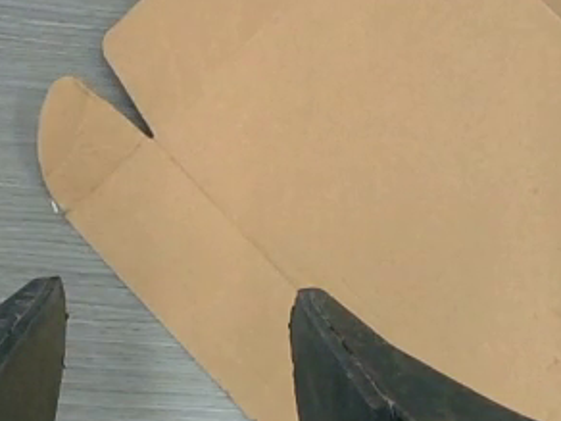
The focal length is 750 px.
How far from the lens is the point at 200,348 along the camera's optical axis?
1.212 ft

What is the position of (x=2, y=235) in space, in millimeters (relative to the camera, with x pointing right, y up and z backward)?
(-139, -13, -363)

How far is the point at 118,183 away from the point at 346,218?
11.6cm

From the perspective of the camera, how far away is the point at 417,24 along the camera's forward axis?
376mm

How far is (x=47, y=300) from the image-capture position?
0.427 feet

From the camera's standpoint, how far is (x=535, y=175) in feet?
1.24

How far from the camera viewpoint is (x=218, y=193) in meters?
0.38

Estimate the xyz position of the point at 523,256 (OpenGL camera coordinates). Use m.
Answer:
(0.115, -0.022, -0.379)

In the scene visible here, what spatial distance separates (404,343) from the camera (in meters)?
0.38

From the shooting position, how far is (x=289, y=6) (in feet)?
1.24

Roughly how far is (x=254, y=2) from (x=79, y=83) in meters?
0.10

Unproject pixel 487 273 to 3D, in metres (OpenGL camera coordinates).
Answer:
(0.098, -0.031, -0.380)

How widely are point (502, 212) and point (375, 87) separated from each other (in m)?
0.09

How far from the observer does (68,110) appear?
0.38m

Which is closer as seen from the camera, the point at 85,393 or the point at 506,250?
the point at 85,393

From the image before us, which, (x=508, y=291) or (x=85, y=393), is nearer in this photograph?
(x=85, y=393)

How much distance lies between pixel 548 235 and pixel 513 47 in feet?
0.30

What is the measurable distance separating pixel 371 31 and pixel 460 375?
17.3 cm

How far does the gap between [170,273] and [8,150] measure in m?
0.10

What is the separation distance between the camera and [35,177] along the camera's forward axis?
0.37 metres
